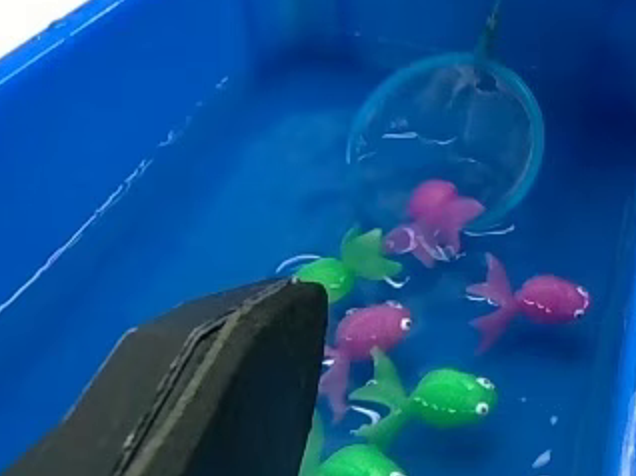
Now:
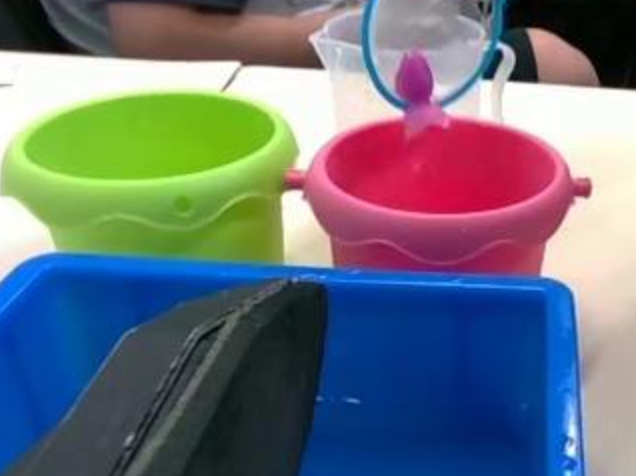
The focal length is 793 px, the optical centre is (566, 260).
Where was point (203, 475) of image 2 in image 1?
on the gripper
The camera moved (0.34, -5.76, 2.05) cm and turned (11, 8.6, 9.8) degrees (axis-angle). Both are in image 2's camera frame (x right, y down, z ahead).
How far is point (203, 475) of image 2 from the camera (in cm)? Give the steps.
Match in image 1: it moves with the camera, so can't triangulate
Depth by eye ≈ 6.0 cm
